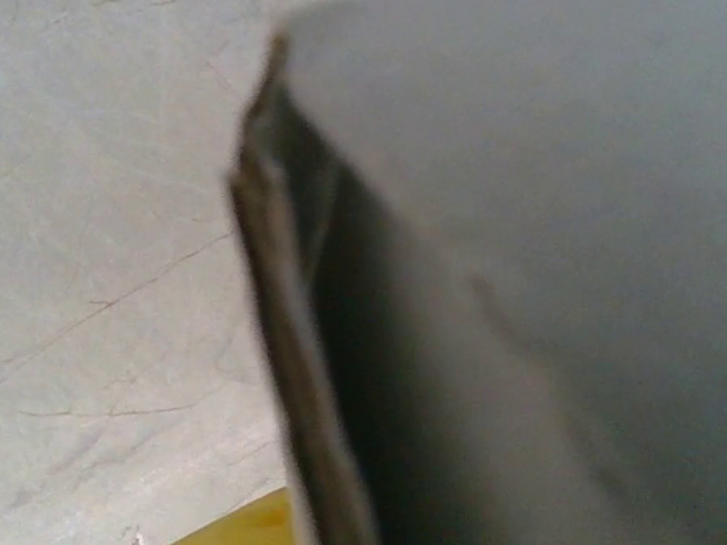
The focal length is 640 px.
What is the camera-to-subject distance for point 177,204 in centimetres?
22.8

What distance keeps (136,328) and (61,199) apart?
51mm

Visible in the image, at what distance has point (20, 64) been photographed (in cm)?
19.2

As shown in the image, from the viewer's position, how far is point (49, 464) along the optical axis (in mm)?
210

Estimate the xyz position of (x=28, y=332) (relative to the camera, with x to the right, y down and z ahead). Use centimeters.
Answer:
(-10.9, 1.9, 20.2)

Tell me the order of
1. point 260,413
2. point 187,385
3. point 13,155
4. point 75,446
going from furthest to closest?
point 260,413 > point 187,385 > point 75,446 > point 13,155

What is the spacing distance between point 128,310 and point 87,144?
58mm

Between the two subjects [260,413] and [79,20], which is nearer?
[79,20]

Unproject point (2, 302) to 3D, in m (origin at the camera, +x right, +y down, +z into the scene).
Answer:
(-0.115, 0.010, 0.197)

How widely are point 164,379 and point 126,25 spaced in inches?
4.89

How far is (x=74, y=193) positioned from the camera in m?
0.206

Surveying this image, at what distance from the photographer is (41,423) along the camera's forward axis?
208mm

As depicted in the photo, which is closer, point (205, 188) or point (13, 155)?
point (13, 155)

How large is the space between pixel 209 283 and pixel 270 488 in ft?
0.305

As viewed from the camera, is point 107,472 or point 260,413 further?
point 260,413

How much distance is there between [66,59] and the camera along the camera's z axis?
7.88 inches

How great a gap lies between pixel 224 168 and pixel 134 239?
43 millimetres

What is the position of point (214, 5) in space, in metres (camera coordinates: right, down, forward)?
(-0.053, -0.096, 0.228)

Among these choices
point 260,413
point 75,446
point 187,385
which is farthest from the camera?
point 260,413

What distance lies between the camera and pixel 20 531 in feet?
0.679

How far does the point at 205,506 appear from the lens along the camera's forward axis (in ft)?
0.816

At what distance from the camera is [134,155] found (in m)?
0.217
